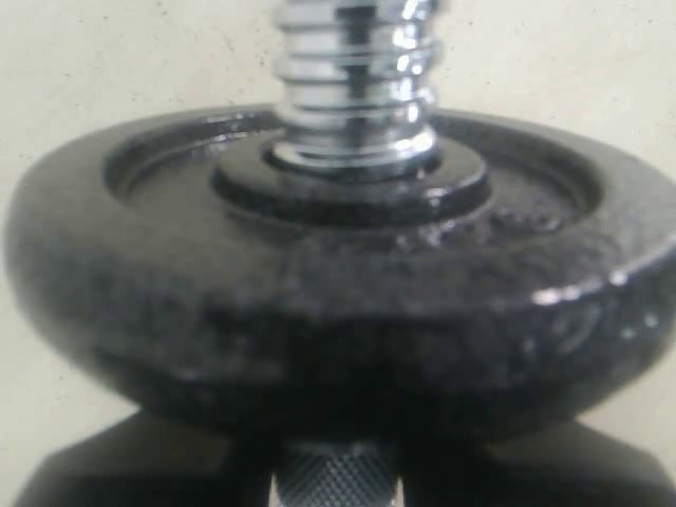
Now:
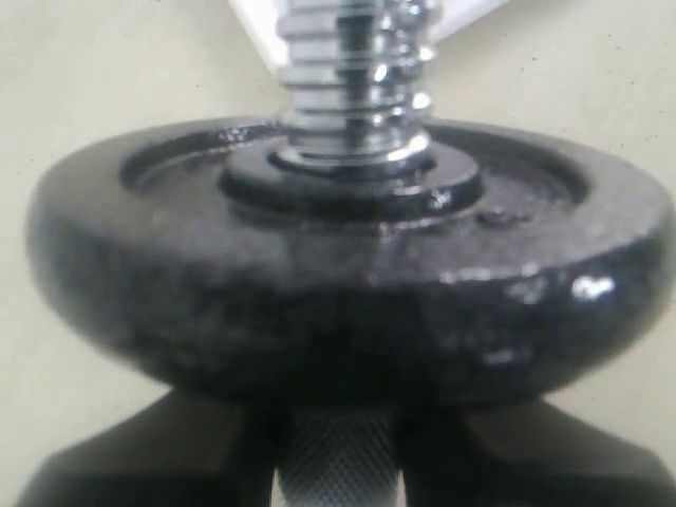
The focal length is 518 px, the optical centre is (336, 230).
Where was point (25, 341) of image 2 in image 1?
out of view
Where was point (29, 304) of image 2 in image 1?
out of view
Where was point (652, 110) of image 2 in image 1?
out of view
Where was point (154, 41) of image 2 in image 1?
out of view
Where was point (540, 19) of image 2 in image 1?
out of view
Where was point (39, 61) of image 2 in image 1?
out of view
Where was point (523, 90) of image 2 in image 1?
out of view
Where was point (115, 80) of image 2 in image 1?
out of view
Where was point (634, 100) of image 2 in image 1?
out of view
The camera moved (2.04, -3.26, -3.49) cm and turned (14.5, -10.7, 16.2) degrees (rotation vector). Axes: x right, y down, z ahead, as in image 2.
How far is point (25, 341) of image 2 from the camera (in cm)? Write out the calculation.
In image 1: out of view, so can't triangulate
Depth ~ 27.2 cm
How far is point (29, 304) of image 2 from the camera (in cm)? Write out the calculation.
In image 1: out of view, so can't triangulate
Depth ~ 27.8 cm
